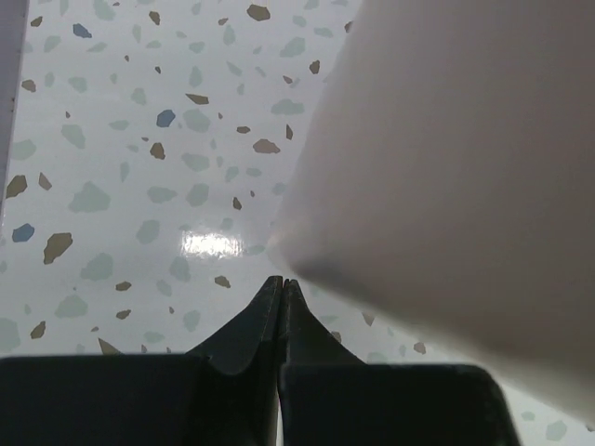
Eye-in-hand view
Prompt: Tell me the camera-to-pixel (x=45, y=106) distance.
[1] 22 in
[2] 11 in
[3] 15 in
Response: 2

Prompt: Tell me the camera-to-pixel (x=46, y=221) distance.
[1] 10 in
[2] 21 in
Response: 1

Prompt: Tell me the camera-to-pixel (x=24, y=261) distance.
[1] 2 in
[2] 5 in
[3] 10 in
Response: 3

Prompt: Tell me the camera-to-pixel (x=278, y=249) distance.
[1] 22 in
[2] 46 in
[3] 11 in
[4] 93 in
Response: 3

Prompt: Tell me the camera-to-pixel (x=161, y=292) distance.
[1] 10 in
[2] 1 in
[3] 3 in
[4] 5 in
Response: 1

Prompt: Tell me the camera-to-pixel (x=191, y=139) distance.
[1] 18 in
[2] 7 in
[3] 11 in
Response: 3

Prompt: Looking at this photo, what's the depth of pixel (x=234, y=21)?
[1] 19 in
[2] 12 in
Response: 2

